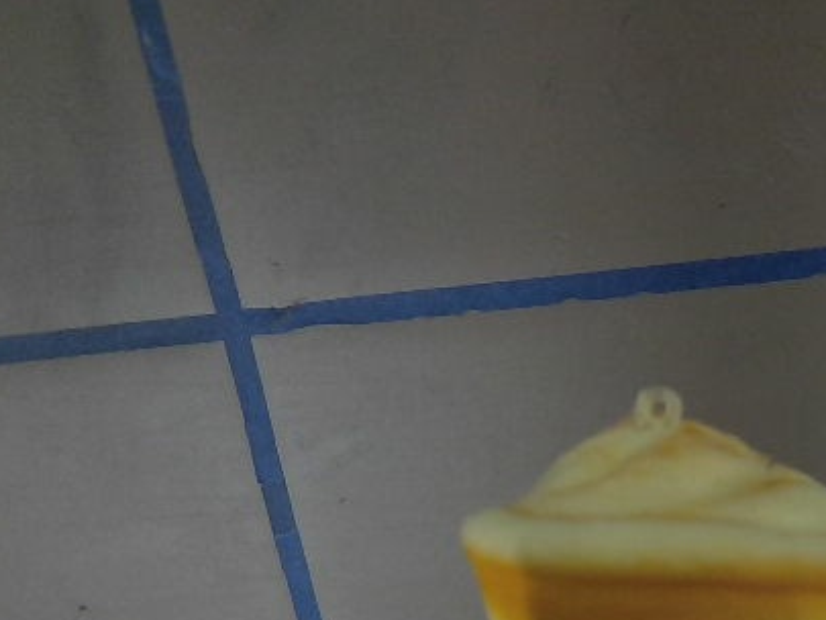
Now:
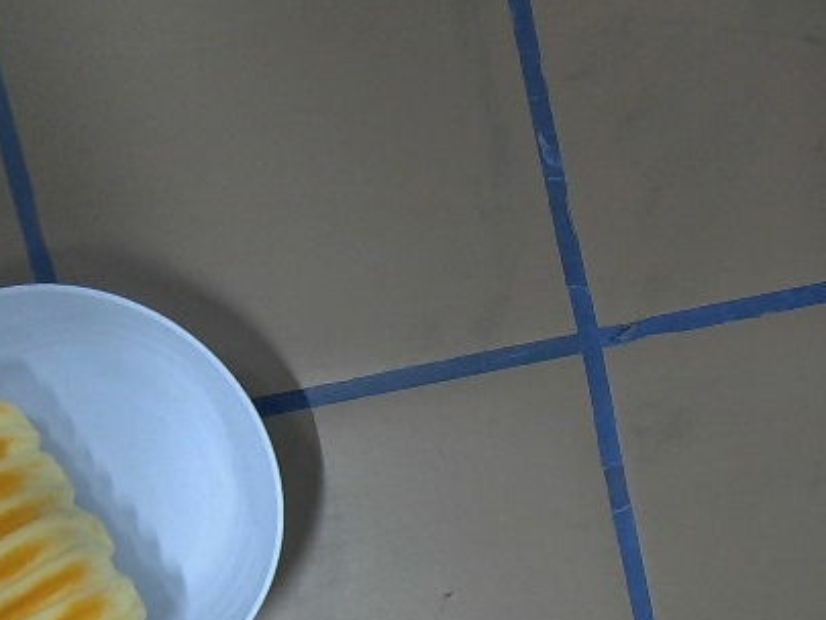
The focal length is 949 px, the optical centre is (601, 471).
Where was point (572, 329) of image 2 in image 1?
[208, 308]
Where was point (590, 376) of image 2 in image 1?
[236, 369]
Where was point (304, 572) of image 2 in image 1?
out of view
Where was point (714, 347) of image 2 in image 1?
[399, 350]
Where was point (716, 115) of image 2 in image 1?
[398, 22]
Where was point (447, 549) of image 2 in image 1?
[75, 558]
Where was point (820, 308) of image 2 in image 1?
[543, 312]
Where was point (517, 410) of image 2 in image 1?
[144, 404]
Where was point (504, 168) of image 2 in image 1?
[98, 77]
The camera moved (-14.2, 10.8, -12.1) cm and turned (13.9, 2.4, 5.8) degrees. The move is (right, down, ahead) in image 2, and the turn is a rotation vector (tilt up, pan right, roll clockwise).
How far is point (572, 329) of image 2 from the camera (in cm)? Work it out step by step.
In image 1: (208, 308)
Lens distortion: small
With the camera's turn undone = (208, 308) rotated by (-13.9, -2.4, -5.8) degrees = (160, 582)
Disparity in x = 160 − 572 = -412 px
Pixels from centre = 160 − 601 = -441 px
Depth = (focal length × move right − pixels from centre × move ahead) ÷ disparity = (949 × (-14.2) − (-441) × (-12.1)) ÷ (-412) = (-13475.8 − 5336.1) ÷ (-412) = -18811.9 ÷ (-412) = 45.7 cm
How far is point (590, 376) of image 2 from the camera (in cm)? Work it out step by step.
In image 1: (236, 369)
Lens distortion: small
With the camera's turn undone = (236, 369) rotated by (-13.9, -2.4, -5.8) degrees = (189, 641)
Disparity in x = 189 − 590 = -401 px
Pixels from centre = 189 − 601 = -412 px
Depth = (focal length × move right − pixels from centre × move ahead) ÷ disparity = (949 × (-14.2) − (-412) × (-12.1)) ÷ (-401) = (-13475.8 − 4985.2) ÷ (-401) = -18461 ÷ (-401) = 46.0 cm
